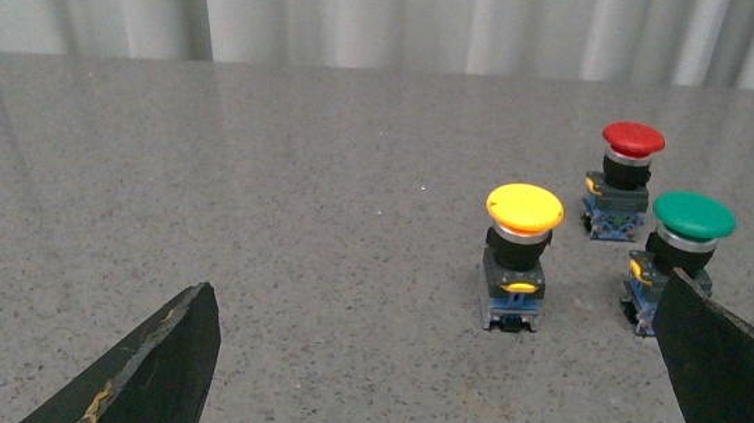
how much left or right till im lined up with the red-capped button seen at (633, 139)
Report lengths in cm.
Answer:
Right: 15.4 centimeters
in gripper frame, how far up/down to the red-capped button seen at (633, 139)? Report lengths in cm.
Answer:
Down: 8.4 centimeters
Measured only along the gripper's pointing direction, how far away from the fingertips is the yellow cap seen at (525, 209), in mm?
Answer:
157 millimeters
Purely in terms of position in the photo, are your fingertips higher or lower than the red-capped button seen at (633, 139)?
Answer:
Lower
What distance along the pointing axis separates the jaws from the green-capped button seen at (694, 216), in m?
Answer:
0.152 meters
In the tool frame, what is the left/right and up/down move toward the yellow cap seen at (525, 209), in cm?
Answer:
Right: 6.5 centimeters, down: 8.3 centimeters
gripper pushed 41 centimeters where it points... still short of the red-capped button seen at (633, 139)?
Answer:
No
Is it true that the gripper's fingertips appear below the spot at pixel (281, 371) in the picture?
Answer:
No
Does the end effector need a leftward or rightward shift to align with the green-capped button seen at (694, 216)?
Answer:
Right
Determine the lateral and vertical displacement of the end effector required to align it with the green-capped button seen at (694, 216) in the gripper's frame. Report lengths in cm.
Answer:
Right: 15.0 centimeters, down: 8.5 centimeters
